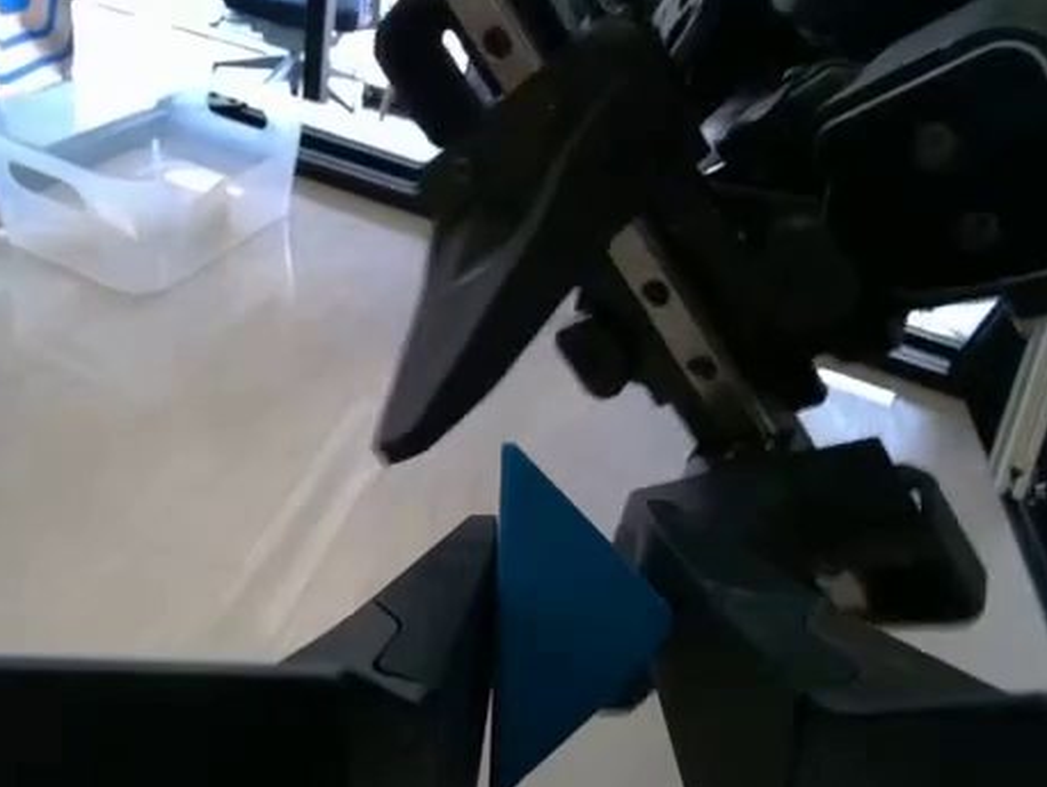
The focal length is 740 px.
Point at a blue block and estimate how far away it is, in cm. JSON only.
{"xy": [584, 618], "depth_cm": 8.3}
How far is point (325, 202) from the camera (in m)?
0.623
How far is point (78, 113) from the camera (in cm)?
54.6
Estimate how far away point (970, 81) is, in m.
0.120
